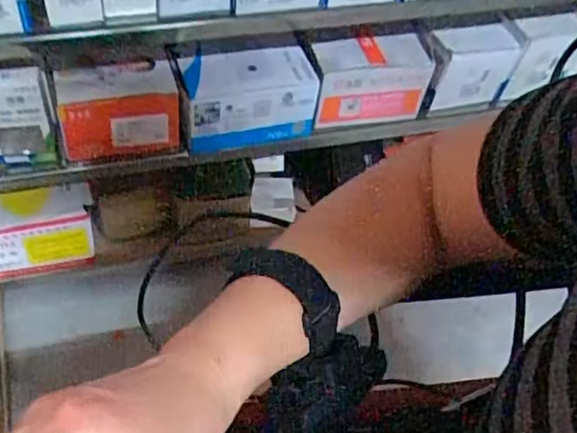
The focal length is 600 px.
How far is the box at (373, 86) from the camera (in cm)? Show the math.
Edge pixels: (317, 63), (434, 64)
Actual span ≈ 18.1 cm
Apparent span = √((434 − 317)² + (64 − 63)²) = 117 px
Distance = focal length × actual span ÷ apparent span = 600 × 18.1 ÷ 117 = 92.8 cm
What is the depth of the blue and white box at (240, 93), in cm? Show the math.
Edge pixels: (184, 106), (319, 90)
Actual span ≈ 20.2 cm
Apparent span = √((319 − 184)² + (106 − 90)²) = 136 px
Distance = focal length × actual span ÷ apparent span = 600 × 20.2 ÷ 136 = 89.1 cm
